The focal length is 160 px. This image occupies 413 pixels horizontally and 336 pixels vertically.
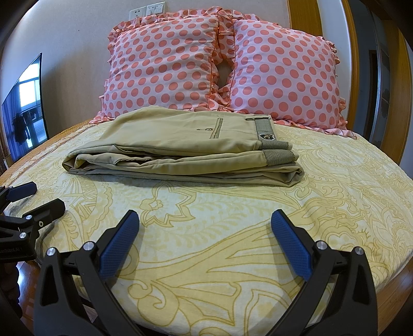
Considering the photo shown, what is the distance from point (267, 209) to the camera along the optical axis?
0.121m

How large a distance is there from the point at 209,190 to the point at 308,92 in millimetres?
429

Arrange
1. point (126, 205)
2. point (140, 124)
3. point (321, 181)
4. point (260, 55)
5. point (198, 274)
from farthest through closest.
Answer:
point (260, 55), point (140, 124), point (321, 181), point (126, 205), point (198, 274)

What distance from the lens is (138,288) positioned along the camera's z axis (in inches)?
2.53

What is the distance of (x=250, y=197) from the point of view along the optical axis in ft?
0.442

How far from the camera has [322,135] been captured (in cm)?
33.6

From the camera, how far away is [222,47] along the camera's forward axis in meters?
0.434

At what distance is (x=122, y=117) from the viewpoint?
0.291 meters

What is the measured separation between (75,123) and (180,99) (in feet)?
2.348

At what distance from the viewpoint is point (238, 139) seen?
16.1 centimetres

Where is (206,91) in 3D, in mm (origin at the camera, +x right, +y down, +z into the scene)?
(2, -239, 444)

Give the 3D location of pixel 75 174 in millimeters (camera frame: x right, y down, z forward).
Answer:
(-178, 7, 160)

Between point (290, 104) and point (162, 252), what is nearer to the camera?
point (162, 252)

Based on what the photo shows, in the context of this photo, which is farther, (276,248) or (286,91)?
(286,91)

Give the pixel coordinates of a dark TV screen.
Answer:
(25, 103)

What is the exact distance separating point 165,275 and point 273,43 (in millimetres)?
558

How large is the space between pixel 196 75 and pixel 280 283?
1.676 ft

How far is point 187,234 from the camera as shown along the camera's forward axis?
10.2 centimetres
